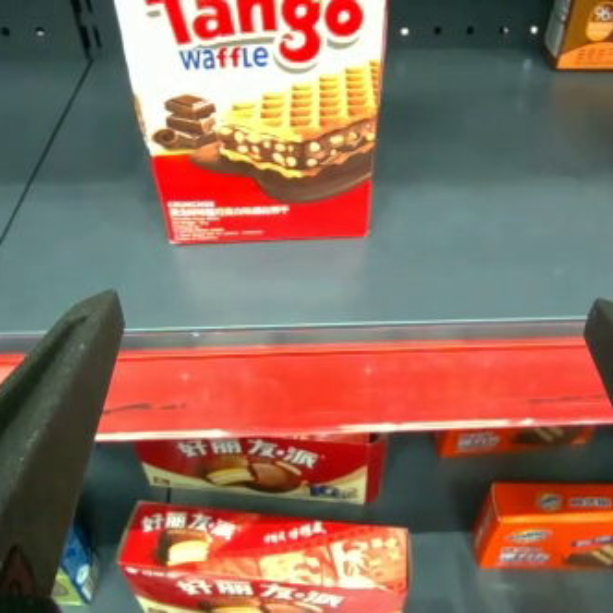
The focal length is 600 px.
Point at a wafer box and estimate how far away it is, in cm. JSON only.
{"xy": [264, 128], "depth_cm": 23.4}
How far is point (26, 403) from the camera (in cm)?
9.0
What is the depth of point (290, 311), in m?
0.245
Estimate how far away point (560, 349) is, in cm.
24.5
